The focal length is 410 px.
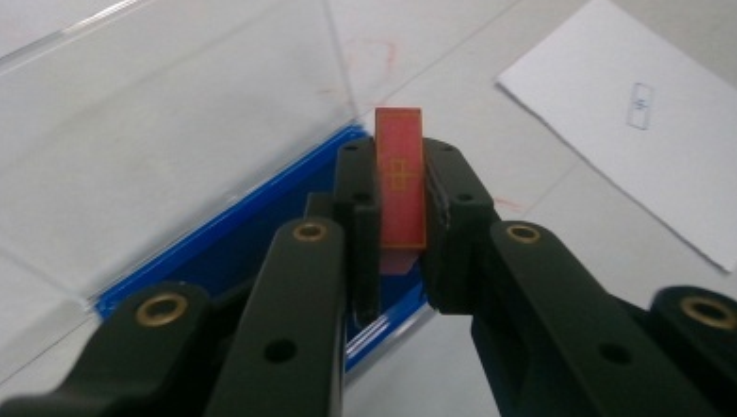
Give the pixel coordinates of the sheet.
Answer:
[641, 106]

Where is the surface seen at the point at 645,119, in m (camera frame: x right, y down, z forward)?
(0.149, -0.048, 0.220)

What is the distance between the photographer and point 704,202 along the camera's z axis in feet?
0.669

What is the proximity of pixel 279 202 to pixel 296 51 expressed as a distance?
3.77 inches

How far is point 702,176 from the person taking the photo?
0.209 metres

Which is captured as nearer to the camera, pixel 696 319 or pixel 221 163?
pixel 696 319

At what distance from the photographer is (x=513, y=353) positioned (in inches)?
2.92

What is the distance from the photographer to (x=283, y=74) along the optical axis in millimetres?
218

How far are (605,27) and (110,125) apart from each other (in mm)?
280

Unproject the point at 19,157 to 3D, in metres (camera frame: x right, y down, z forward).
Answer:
(-0.166, -0.024, 0.192)

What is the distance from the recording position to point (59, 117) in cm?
20.0

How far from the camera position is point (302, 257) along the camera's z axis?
0.240 feet

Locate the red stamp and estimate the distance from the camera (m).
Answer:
(400, 178), 0.105 m

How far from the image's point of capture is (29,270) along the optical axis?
0.571 feet

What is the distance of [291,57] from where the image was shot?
22.2cm

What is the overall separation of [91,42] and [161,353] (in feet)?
0.755

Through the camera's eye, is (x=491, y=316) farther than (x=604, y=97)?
No

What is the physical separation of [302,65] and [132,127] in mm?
91

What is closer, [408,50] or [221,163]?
[221,163]
